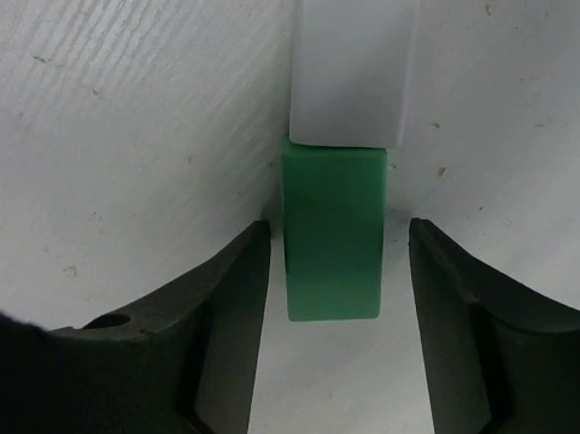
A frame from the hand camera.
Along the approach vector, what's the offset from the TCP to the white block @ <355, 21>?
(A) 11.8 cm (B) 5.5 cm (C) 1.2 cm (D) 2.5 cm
D
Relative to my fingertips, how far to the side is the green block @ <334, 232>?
0.2 cm left
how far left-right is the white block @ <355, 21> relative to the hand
0.3 cm right
